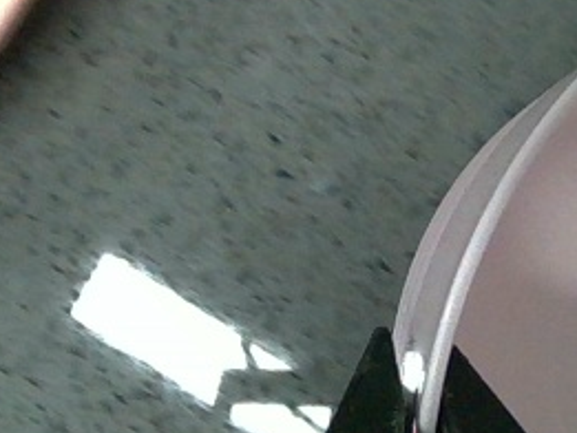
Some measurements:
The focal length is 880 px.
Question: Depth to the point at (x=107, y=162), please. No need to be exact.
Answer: about 8 inches

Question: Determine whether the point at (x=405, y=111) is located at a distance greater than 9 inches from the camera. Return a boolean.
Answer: false

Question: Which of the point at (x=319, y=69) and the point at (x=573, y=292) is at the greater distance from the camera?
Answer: the point at (x=319, y=69)

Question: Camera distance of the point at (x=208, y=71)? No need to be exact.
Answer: about 7 inches

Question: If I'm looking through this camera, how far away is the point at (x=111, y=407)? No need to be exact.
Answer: about 8 inches

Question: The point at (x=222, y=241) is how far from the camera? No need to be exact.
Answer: about 7 inches

